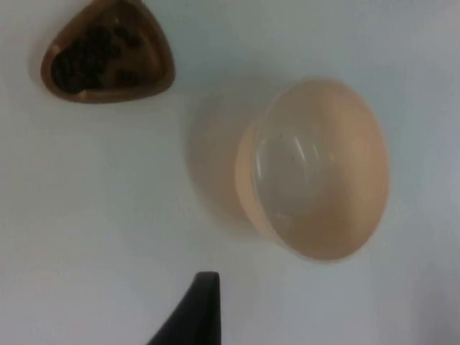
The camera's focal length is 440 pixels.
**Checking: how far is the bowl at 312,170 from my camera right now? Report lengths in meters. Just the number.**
0.415

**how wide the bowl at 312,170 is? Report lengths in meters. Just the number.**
0.137

